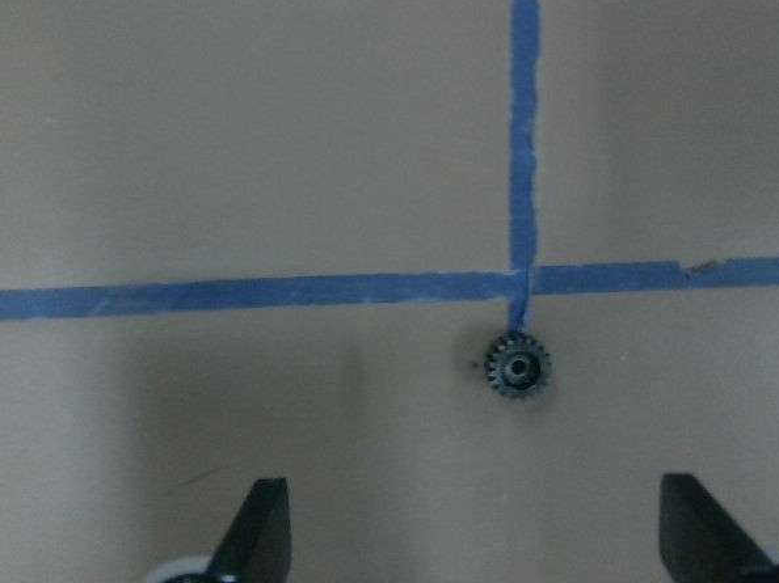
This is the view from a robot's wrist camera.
1. How much distance separates the camera from the bearing gear (inches)? Round it. Format: JSON
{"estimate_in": 8}
2. Determine, in the wrist camera frame, whether the TCP must shift up or down to point straight at the bearing gear. Format: JSON
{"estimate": "up"}
3. Which side would I find the bearing gear on relative to my fingers, left or right? Format: JSON
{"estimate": "right"}
